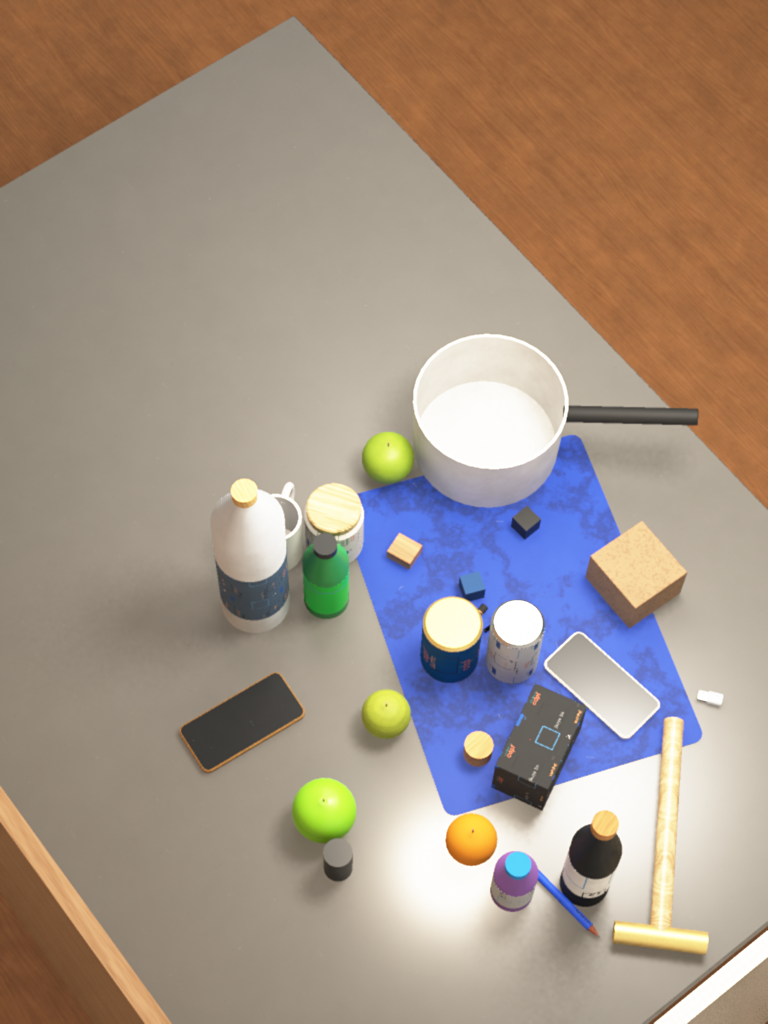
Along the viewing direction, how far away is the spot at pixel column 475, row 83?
~12.4 feet
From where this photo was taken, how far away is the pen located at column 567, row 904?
~7.9 feet
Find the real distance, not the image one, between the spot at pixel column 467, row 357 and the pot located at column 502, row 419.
~0.3 feet
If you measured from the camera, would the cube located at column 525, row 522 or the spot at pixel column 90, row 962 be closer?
the spot at pixel column 90, row 962
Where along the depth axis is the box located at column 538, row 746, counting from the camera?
~8.0 feet
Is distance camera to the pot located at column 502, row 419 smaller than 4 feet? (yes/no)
no
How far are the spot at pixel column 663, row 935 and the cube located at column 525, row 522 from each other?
~1.9 feet
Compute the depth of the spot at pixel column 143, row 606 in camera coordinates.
~8.5 feet
